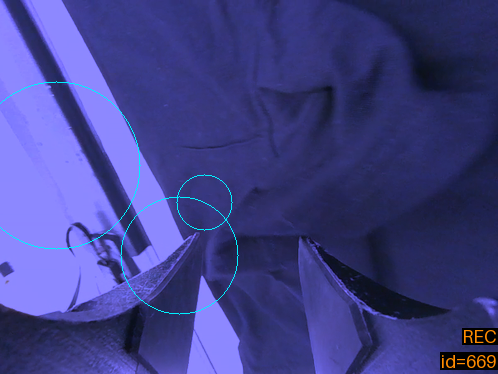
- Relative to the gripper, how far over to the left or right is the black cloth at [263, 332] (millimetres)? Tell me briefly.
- Something like 10 mm right.
